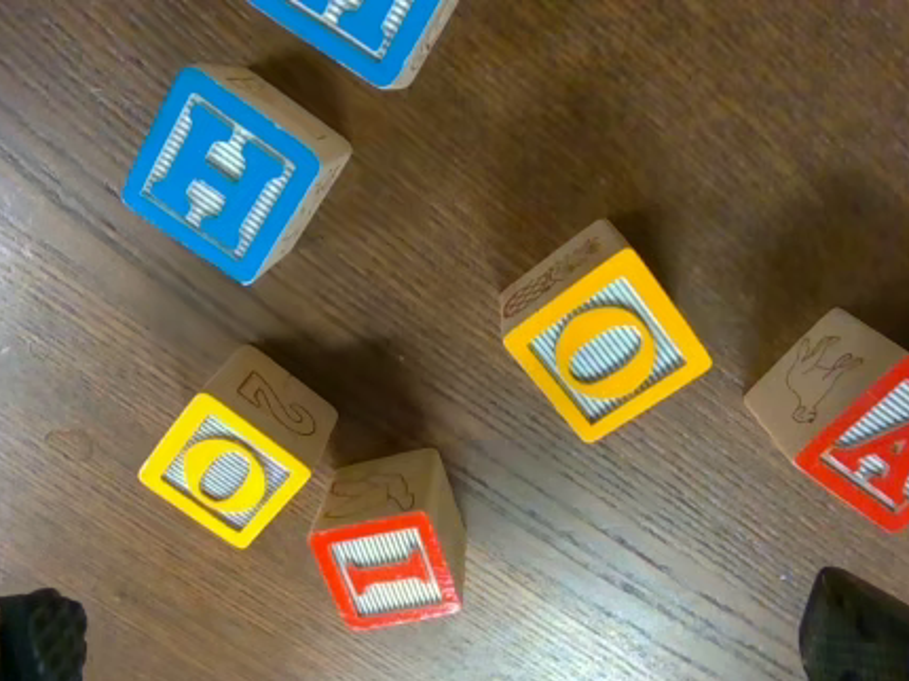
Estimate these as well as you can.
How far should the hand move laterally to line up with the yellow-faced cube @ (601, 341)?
Looks like 35 mm to the right.

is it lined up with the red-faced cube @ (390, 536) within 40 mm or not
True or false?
True

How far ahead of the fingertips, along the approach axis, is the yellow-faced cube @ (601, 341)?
About 52 mm along the axis.

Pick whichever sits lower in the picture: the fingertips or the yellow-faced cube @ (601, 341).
In the picture, the fingertips appear lower than the yellow-faced cube @ (601, 341).

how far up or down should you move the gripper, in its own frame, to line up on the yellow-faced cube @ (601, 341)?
It's 21 mm up.

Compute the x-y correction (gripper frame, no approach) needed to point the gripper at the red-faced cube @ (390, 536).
It's 6 mm to the left and 28 mm down in the gripper's frame.

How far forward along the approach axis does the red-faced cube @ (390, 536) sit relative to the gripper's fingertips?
54 mm forward.

